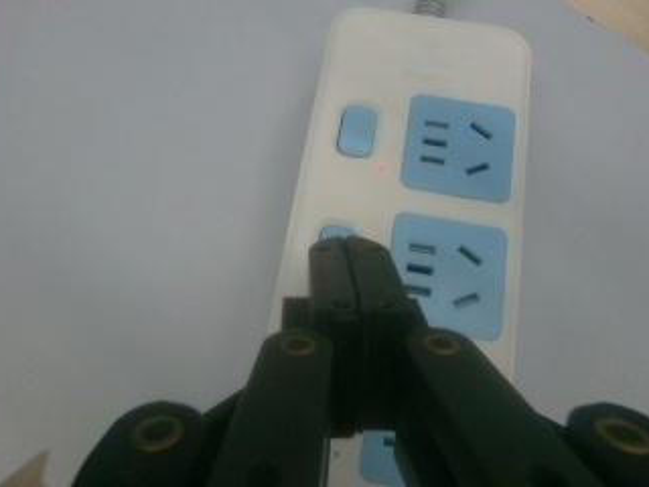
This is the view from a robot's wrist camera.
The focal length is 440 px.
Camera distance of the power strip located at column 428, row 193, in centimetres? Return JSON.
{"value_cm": 14.1}
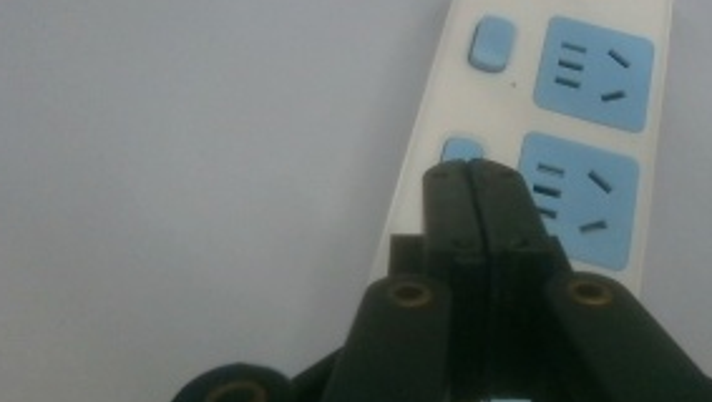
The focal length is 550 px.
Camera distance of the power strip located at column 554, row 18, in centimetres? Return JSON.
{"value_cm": 16.8}
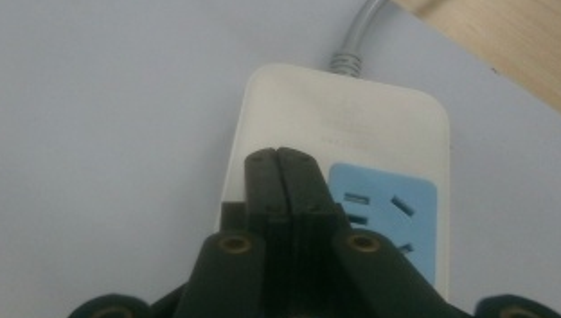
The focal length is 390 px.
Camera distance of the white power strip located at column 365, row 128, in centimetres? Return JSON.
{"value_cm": 13.6}
